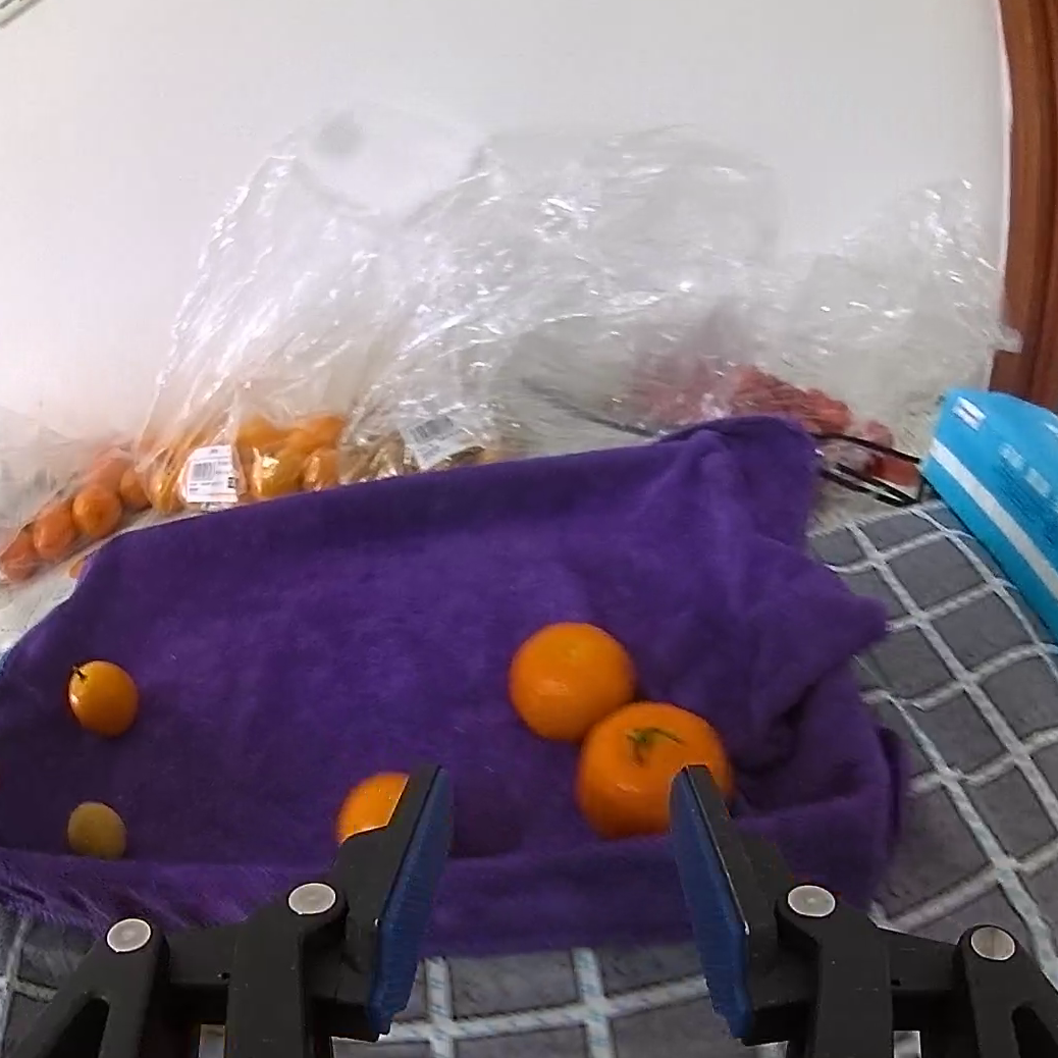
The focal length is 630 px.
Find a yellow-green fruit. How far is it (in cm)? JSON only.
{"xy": [93, 827], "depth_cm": 16.3}
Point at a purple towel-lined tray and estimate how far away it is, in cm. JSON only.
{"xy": [314, 642], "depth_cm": 25.5}
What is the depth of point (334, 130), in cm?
30.5
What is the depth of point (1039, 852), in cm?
14.5
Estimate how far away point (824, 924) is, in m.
0.070
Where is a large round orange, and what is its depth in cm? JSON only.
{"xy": [631, 757], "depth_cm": 16.0}
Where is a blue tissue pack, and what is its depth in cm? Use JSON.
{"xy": [1005, 463], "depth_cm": 22.7}
